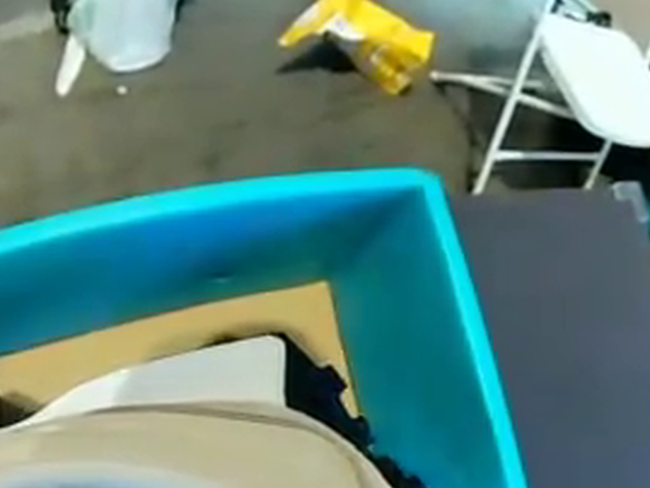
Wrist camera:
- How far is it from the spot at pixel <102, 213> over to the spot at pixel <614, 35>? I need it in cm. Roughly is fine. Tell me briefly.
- Estimated: 138 cm.
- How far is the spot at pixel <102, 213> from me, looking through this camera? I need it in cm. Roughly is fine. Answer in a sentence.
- I'd estimate 15 cm.
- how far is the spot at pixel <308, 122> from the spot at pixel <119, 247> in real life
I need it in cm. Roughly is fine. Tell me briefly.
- approx 114 cm
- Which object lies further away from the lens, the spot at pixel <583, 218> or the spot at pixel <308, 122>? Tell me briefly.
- the spot at pixel <308, 122>
